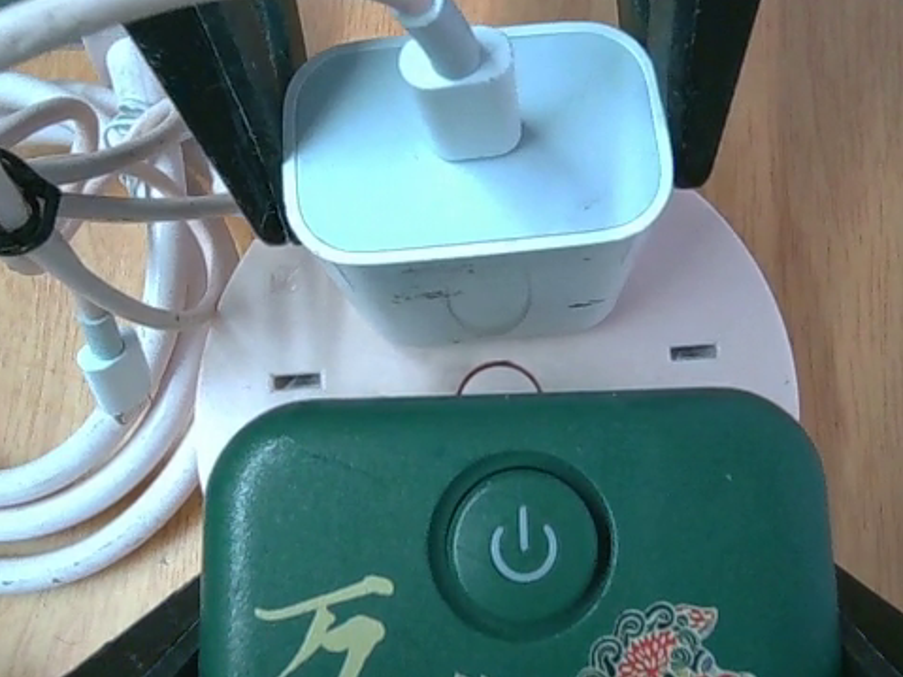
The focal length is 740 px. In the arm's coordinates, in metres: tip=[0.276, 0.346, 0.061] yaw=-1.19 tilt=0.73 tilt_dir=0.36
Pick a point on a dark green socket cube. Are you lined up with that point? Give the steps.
Dark green socket cube: pixel (536, 585)
Going straight down, the gripper lands at: (521, 579)
Gap right in the picture ≈ 0.001 m
Gap up in the picture ≈ 0.002 m
Picture right, in the arm's axes = (cos(yaw), sin(yaw)) = (cos(-1.19), sin(-1.19)) = (0.372, -0.928)
Picture up, in the arm's axes = (-sin(yaw), cos(yaw)) = (0.928, 0.372)
Move = gap right · picture right + gap up · picture up = 0.001 · (0.372, -0.928) + 0.002 · (0.928, 0.372) = (0.002, 0.000) m
Goal = tip + move = (0.276, 0.346) + (0.002, 0.000) = (0.278, 0.346) m
Length of the move = √(0.002² + 0.000²) = 0.002 m
Lined up (within 0.02 m)? 0.002 < 0.02, so yes
